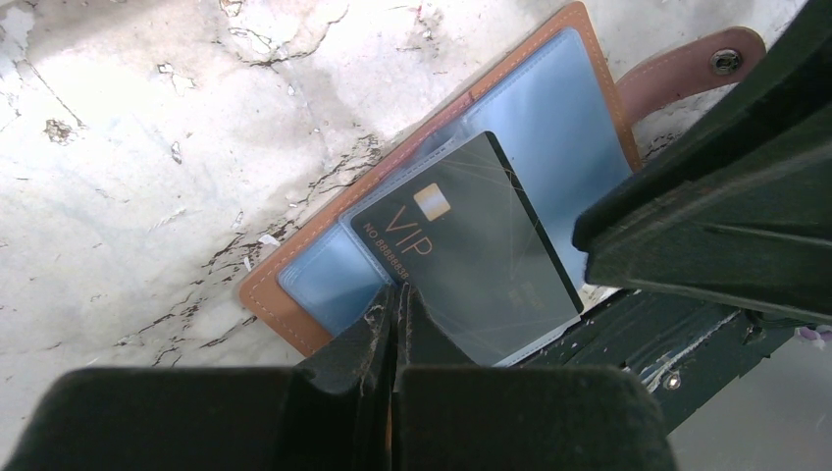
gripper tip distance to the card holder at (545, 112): 8.6 centimetres.
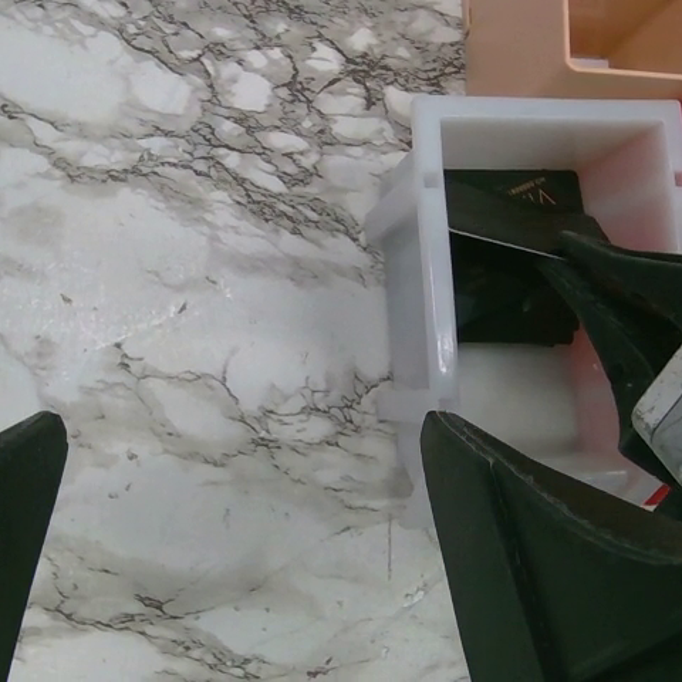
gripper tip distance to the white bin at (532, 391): 22.1 centimetres.
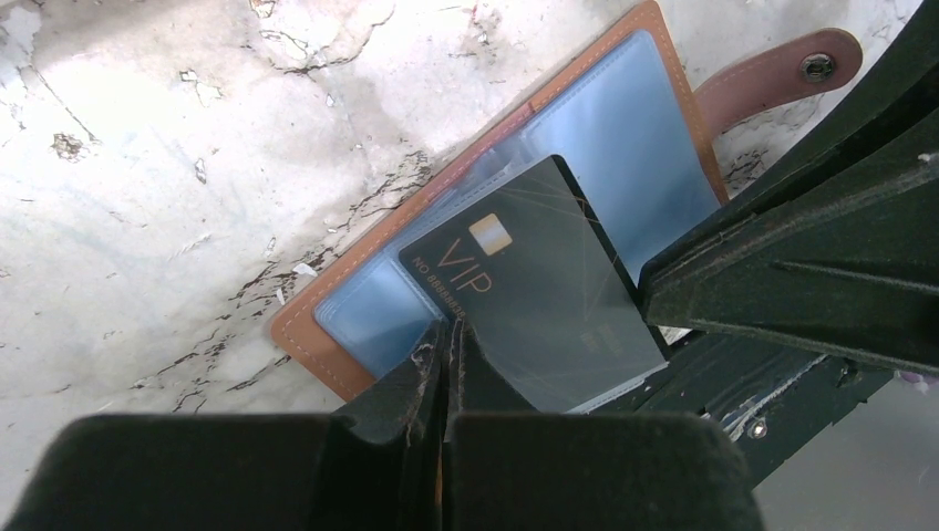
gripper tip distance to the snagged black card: 2.9 centimetres.
